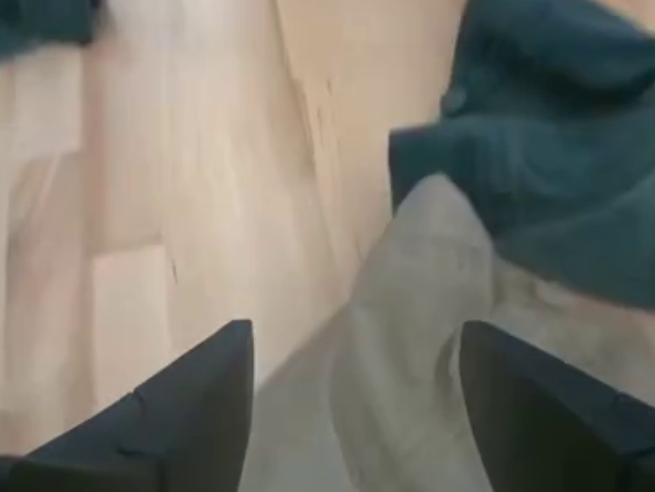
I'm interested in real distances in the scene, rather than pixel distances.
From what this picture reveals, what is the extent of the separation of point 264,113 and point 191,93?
0.052 meters

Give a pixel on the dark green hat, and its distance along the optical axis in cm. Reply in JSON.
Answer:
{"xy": [621, 152], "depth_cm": 25.8}

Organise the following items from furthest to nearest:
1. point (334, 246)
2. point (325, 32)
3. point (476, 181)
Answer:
point (325, 32), point (334, 246), point (476, 181)

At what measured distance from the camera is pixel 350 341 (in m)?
0.233

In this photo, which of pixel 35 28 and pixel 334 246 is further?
pixel 35 28

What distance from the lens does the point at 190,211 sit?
32.2cm

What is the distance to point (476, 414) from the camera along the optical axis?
99 millimetres

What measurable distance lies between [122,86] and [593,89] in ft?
0.923

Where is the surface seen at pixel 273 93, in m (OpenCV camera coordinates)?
(-0.034, -0.096, 0.354)

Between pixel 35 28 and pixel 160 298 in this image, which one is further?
pixel 35 28

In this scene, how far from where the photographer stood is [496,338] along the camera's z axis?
97 millimetres

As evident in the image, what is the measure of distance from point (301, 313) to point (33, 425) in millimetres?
145

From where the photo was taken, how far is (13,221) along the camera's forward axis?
327 millimetres

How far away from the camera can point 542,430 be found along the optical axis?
0.078 meters

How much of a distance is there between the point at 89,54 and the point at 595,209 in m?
0.331

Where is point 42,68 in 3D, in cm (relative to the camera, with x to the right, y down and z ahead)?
(-19.5, -12.1, 37.9)

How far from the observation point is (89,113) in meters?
0.359

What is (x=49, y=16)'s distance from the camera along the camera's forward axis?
37.3 cm
